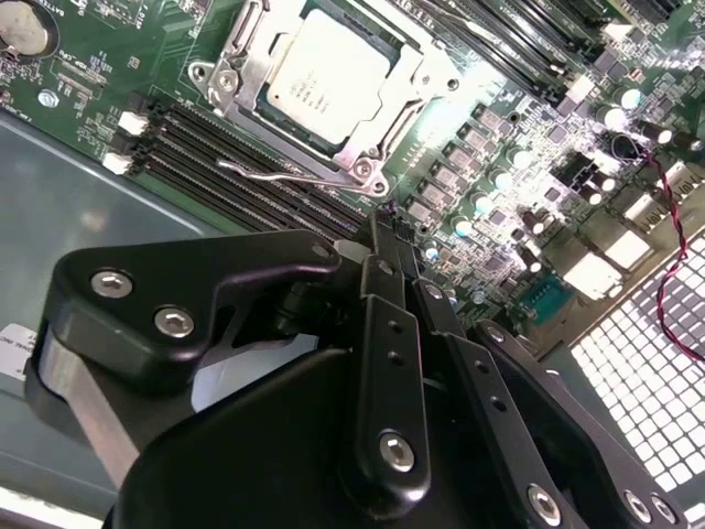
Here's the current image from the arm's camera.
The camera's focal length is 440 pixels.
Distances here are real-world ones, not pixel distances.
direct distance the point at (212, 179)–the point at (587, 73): 16.8 centimeters
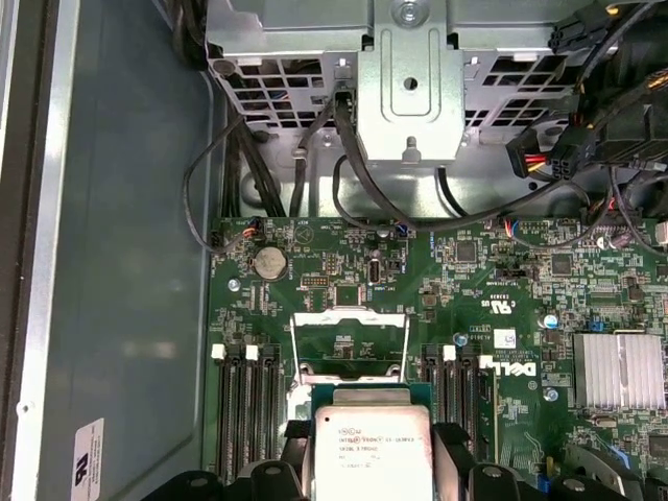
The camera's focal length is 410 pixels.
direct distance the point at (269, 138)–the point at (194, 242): 9.5 centimeters
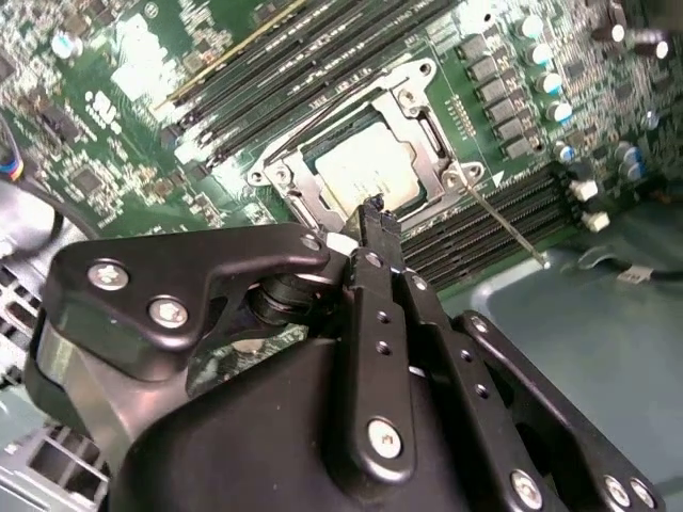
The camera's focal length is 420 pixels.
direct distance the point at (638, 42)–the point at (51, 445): 34.4 centimeters
